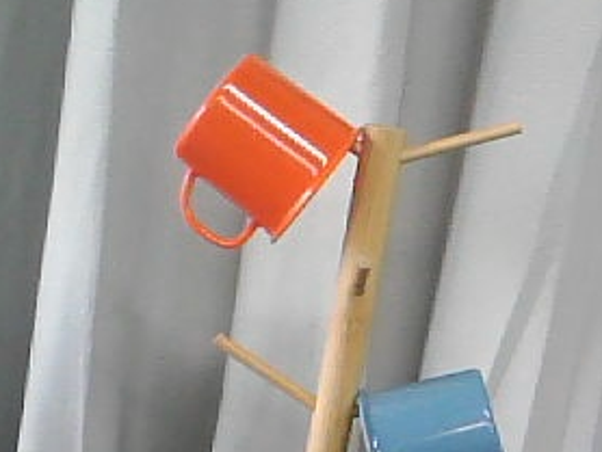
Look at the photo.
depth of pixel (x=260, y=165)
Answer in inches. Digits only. 20.9
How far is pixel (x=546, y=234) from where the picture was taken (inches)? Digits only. 26.1
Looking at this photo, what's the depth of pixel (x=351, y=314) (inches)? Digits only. 21.5
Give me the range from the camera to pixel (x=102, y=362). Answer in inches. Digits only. 29.6
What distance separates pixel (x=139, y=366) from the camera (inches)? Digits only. 30.0
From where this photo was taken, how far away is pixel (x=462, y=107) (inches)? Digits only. 27.7
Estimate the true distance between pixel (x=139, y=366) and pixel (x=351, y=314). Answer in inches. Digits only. 10.3
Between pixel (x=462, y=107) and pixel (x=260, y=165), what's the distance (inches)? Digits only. 8.6
